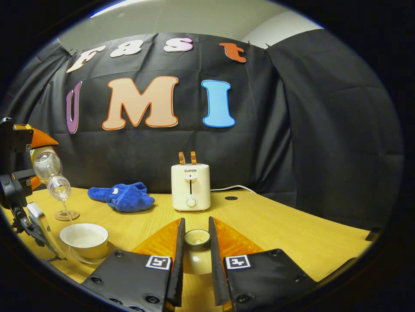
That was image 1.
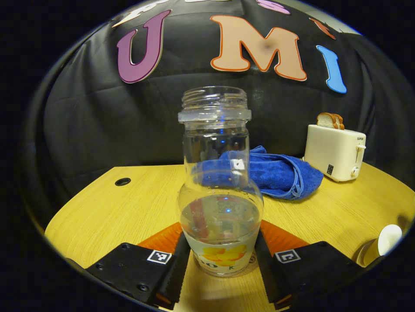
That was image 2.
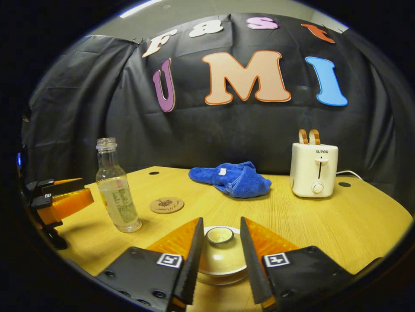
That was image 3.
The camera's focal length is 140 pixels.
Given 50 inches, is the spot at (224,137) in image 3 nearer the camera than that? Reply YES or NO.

YES.

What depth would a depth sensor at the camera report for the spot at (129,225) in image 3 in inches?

8.0 inches.

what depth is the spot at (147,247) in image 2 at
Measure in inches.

2.9 inches.

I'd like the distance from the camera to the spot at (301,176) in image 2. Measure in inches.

8.3 inches.

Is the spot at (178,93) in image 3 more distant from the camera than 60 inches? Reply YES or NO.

NO.

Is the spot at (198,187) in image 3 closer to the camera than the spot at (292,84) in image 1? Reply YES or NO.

YES.

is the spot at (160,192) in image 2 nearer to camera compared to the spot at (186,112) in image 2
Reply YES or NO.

NO.

